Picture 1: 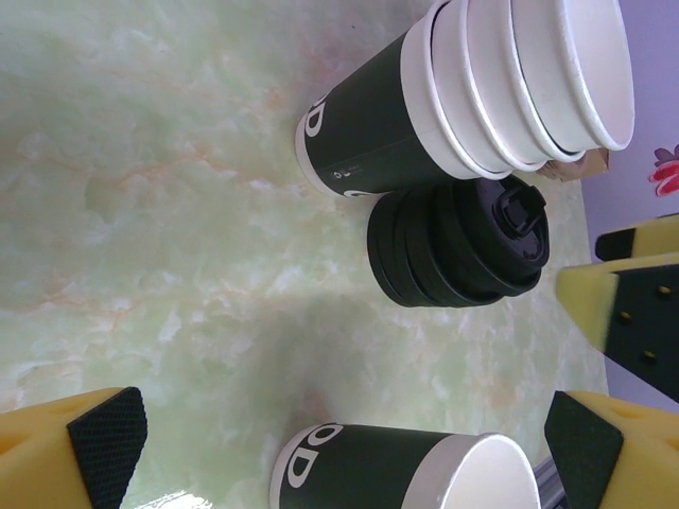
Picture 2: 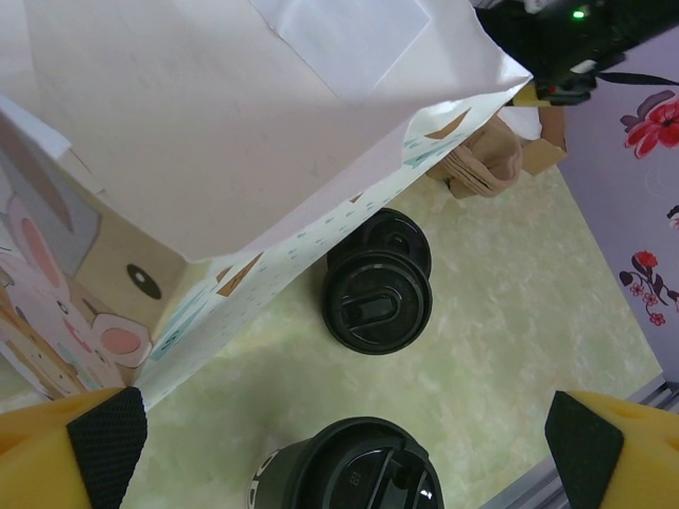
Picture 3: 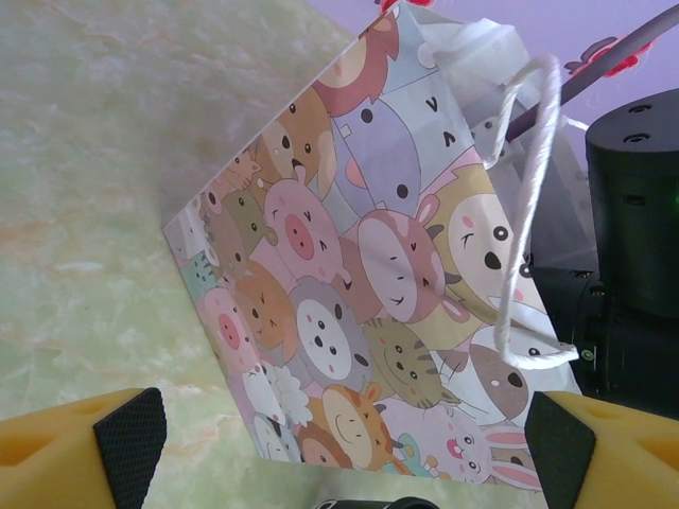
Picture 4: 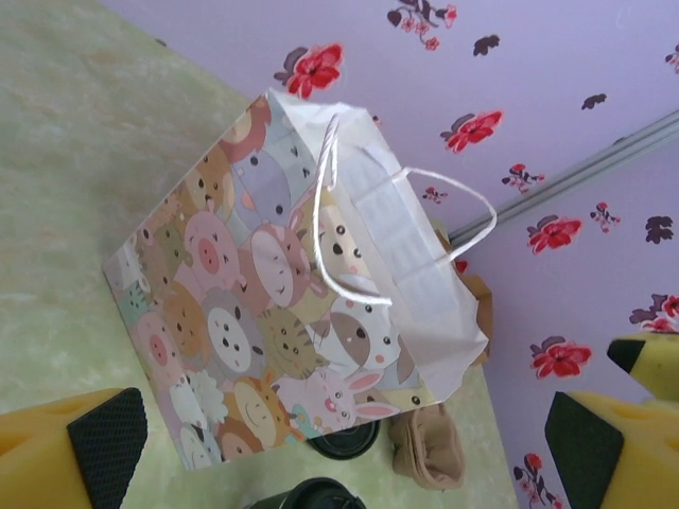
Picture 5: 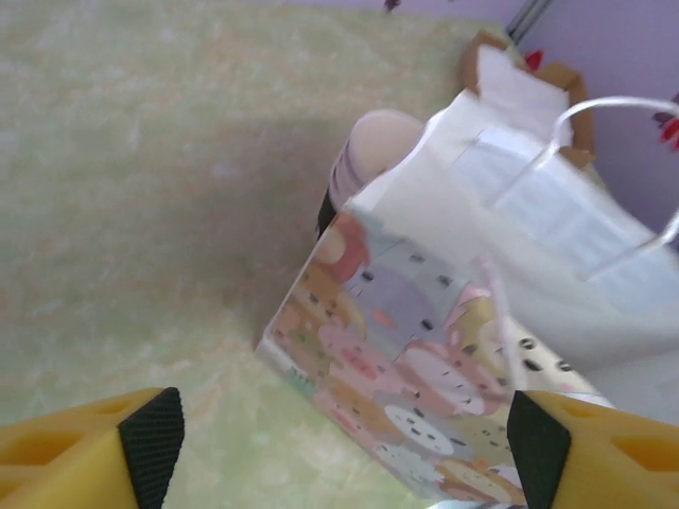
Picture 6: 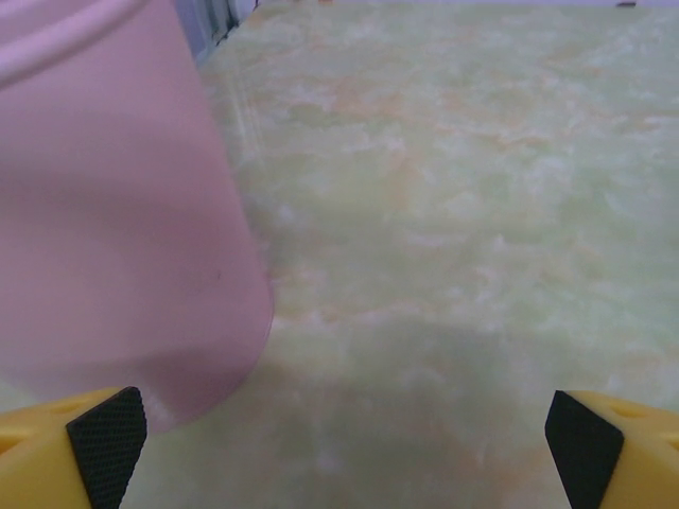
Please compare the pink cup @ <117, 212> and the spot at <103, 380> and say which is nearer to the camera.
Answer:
the pink cup @ <117, 212>
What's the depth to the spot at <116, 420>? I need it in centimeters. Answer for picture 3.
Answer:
I'd estimate 7.8 centimetres.
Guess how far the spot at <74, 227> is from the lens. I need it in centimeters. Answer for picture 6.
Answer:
The spot at <74, 227> sits about 9.0 centimetres away.
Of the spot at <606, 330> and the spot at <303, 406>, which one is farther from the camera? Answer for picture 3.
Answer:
My answer is the spot at <303, 406>.
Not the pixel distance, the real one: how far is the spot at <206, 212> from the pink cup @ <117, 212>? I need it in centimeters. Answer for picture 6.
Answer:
Looks like 3.1 centimetres.
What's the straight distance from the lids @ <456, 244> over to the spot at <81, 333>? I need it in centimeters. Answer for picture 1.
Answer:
18.9 centimetres
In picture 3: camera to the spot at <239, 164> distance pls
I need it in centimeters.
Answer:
Estimated at 25.4 centimetres.
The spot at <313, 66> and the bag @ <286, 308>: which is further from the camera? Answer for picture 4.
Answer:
My answer is the spot at <313, 66>.
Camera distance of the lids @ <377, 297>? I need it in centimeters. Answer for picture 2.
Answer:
Looks like 32.2 centimetres.
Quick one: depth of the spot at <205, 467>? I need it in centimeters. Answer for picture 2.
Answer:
Depth: 27.3 centimetres.
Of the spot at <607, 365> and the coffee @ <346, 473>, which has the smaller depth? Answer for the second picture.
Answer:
That's the coffee @ <346, 473>.
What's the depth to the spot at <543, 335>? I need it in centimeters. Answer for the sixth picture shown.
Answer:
I'd estimate 17.6 centimetres.
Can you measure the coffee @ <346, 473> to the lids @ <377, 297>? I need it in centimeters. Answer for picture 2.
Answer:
~14.8 centimetres
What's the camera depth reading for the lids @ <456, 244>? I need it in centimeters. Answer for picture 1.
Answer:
I'd say 23.6 centimetres.
